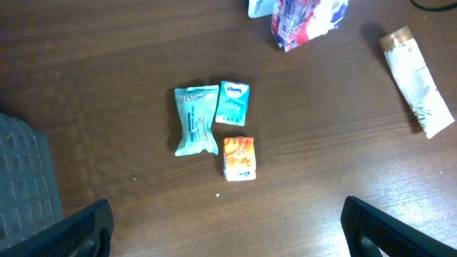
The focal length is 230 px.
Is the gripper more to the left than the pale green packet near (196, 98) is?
no

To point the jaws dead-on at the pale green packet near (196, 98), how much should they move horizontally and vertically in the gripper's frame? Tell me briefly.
Shift 57 mm to the left and 56 mm down.

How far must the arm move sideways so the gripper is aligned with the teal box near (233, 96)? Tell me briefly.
7 mm to the right or so.

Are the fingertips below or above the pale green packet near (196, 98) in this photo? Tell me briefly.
The fingertips appear below the pale green packet near (196, 98) in the photo.

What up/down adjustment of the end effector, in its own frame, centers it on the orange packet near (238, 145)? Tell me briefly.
You'd move 133 mm down.

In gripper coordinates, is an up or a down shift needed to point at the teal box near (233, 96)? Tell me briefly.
Go down.

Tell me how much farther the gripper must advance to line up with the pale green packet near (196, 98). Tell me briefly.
Still 307 mm.

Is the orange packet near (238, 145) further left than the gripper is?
no

